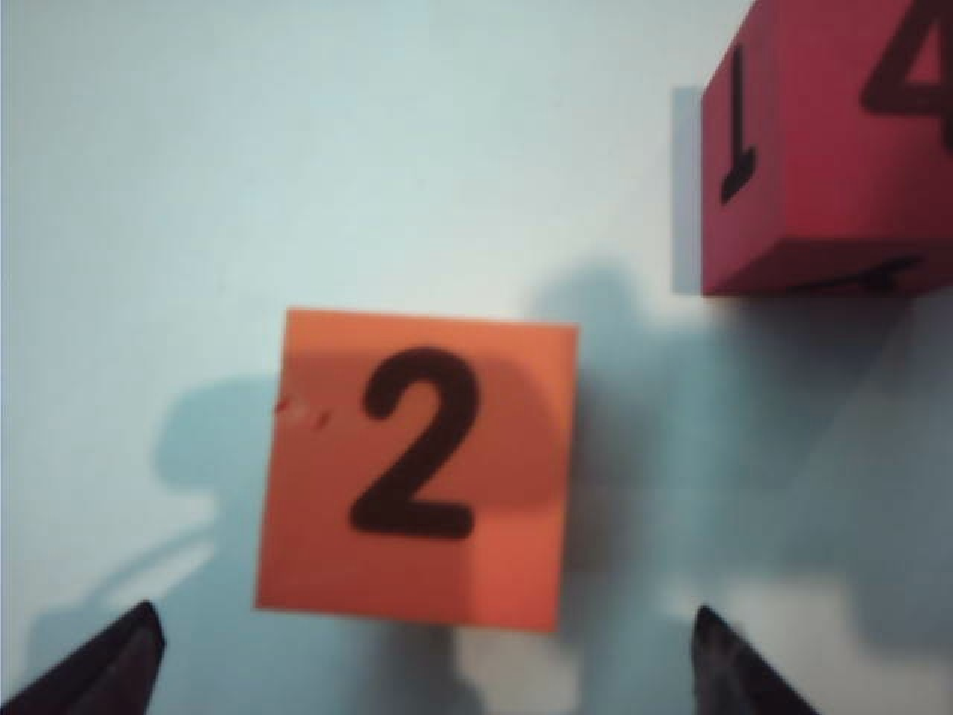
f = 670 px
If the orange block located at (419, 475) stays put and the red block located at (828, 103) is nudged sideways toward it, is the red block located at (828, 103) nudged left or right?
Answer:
left
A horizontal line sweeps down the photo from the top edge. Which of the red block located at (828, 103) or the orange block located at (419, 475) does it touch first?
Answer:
the red block
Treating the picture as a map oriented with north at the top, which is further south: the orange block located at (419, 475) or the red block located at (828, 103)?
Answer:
the orange block
